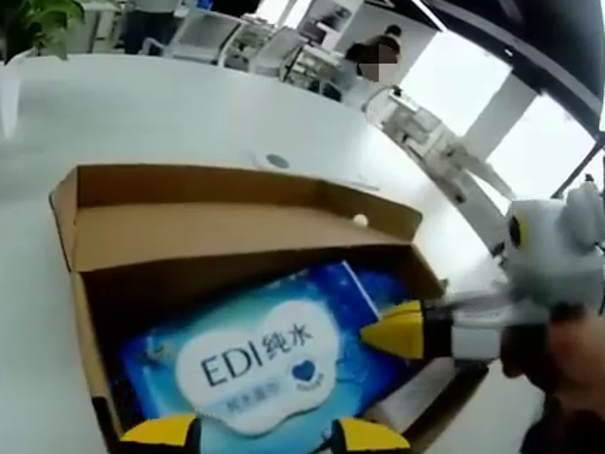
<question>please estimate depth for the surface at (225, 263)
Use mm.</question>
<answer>170 mm or so.</answer>
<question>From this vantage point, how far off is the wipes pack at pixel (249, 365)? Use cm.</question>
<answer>The wipes pack at pixel (249, 365) sits about 16.1 cm away.</answer>
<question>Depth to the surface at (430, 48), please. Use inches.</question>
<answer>Maybe 173.2 in.</answer>
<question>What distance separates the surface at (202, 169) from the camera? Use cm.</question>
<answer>Roughly 29.4 cm.</answer>
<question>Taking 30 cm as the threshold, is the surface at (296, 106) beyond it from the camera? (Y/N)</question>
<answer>Y</answer>
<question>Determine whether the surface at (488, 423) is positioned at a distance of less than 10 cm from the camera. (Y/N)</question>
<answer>N</answer>
